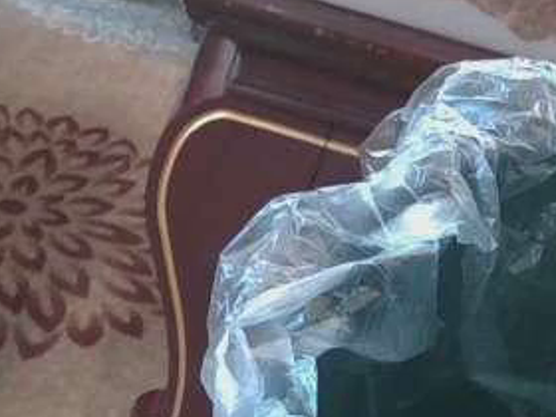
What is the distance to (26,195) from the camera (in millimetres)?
1073

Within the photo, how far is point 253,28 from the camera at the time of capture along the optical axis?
1.621 feet

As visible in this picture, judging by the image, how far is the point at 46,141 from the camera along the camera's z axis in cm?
119.9

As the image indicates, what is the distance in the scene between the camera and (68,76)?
1.403 metres

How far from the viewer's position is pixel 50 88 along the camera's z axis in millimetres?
1347

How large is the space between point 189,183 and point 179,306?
119 millimetres

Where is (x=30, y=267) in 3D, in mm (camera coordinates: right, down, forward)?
(-310, 74, 956)

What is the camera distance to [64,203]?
3.563ft

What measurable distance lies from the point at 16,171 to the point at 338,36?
0.747 m

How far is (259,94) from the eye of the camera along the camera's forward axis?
1.781 feet

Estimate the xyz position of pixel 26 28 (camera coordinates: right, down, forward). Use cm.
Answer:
(-48.8, -34.7, 151.7)

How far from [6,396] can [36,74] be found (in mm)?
745

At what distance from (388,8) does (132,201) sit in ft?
2.243

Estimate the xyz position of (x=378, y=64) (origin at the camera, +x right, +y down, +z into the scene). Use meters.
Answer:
(0.062, -0.089, 0.505)

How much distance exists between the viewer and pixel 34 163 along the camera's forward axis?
114.4 centimetres

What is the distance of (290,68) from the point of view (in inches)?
20.70
